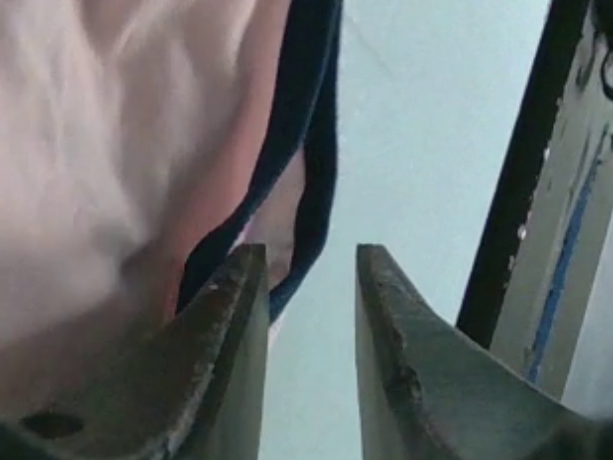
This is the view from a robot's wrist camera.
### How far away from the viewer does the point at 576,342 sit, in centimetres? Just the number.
41.3

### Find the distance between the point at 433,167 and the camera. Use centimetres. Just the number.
24.2

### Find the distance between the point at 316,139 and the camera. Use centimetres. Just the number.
17.9

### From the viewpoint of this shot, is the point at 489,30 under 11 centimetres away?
no

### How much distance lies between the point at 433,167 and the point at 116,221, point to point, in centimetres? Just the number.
12.3

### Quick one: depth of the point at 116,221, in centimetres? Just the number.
14.0

